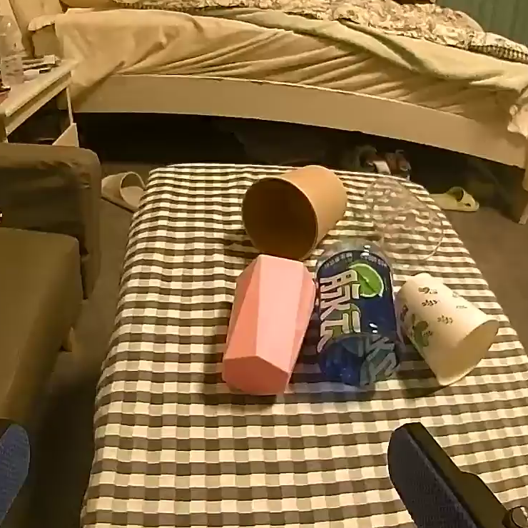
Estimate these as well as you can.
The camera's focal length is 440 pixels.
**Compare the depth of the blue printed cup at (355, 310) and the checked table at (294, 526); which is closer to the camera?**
the checked table

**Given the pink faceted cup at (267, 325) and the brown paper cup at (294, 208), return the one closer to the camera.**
the pink faceted cup

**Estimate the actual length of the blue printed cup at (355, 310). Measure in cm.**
approximately 11.1 cm

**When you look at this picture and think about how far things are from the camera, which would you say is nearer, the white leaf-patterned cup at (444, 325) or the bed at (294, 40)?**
the white leaf-patterned cup

